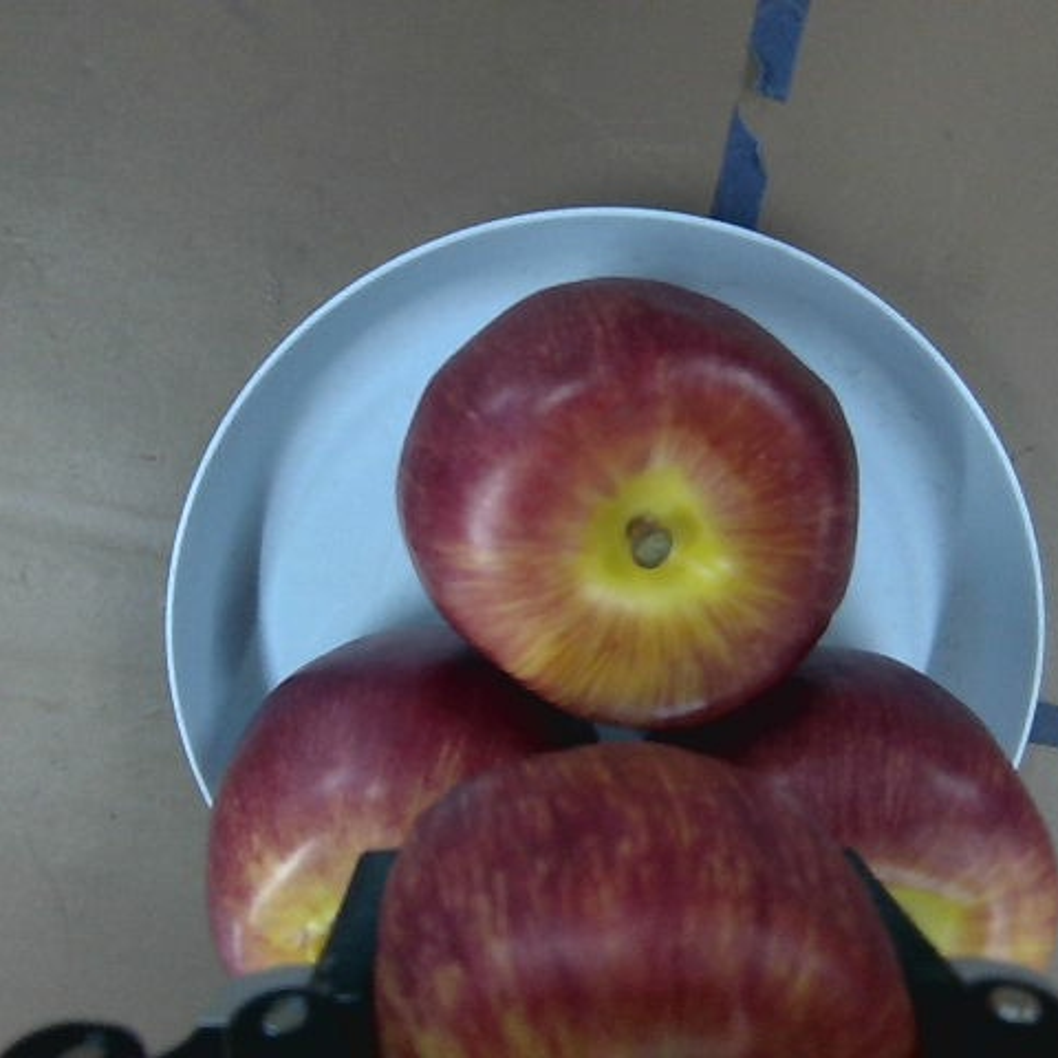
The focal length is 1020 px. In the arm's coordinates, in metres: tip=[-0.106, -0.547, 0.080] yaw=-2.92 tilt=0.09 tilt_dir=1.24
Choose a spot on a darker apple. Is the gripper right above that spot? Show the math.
Darker apple: pixel (397, 715)
Spot straight below the gripper: (600, 721)
Gap right in the picture ≈ -0.036 m
Gap up in the picture ≈ 0.022 m
Picture right, in the arm's axes = (cos(yaw), sin(yaw)) = (cos(-2.92), sin(-2.92)) = (-0.976, -0.220)
Picture up, in the arm's axes = (-sin(yaw), cos(yaw)) = (0.220, -0.976)
Move = gap right * picture right + gap up * picture up = -0.036 * (-0.976, -0.220) + 0.022 * (0.220, -0.976) = (0.040, -0.014) m
New position = tip + move = (-0.106, -0.547) + (0.040, -0.014) = (-0.066, -0.561) m
Distance to move = sqrt(0.040^2 + (-0.014)^2) = 0.042 m
Lined up (within 0.02 m)? 0.042 >= 0.02, so no
